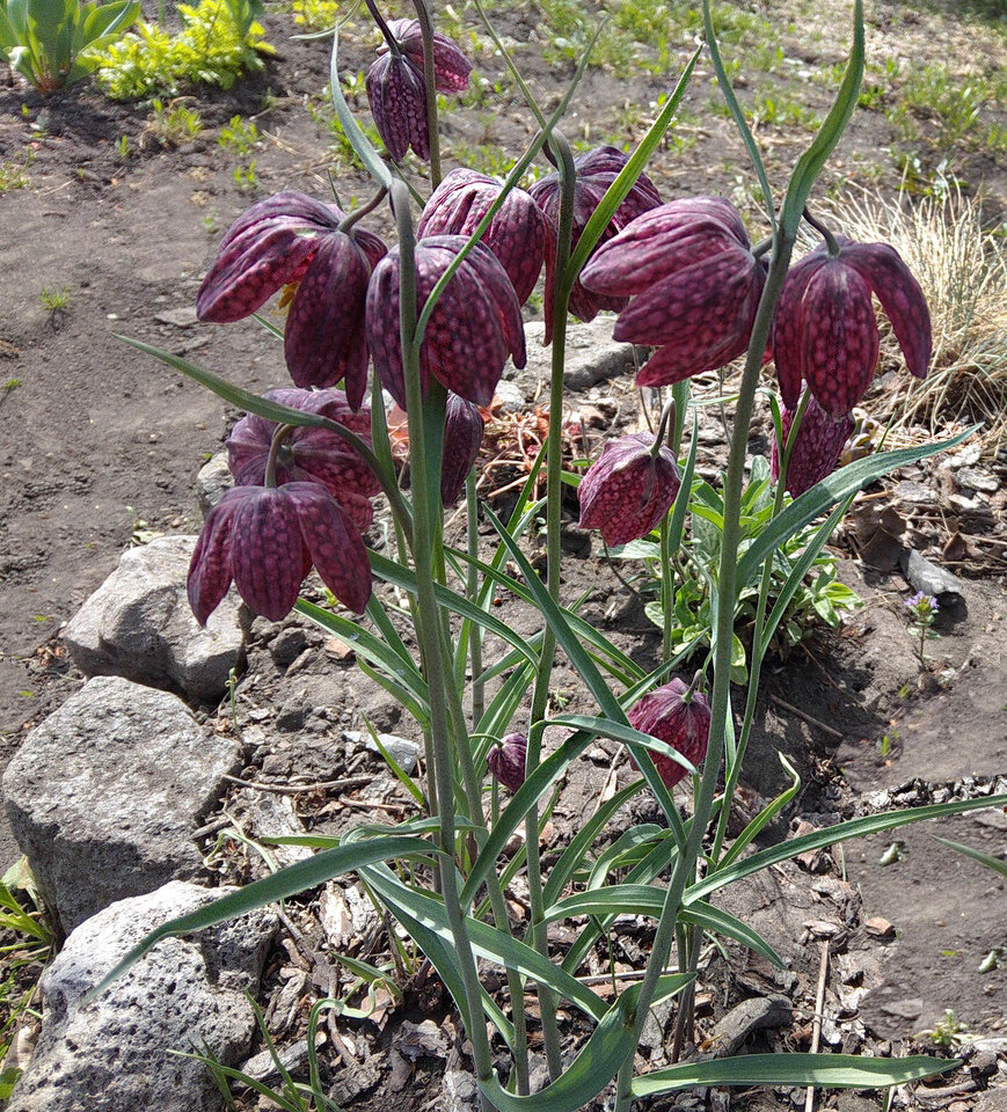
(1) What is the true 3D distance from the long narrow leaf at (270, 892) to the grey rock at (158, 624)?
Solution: 36.7 centimeters or so.
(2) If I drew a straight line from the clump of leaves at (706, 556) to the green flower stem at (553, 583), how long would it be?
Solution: My estimate is 29.7 centimeters.
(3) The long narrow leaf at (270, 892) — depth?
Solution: 46.1 centimeters from the camera.
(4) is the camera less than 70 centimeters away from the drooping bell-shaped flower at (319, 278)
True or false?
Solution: true
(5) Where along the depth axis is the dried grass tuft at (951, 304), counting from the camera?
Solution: The camera is 103.5 centimeters from the dried grass tuft at (951, 304).
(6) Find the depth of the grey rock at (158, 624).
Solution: The grey rock at (158, 624) sits about 80.9 centimeters away.
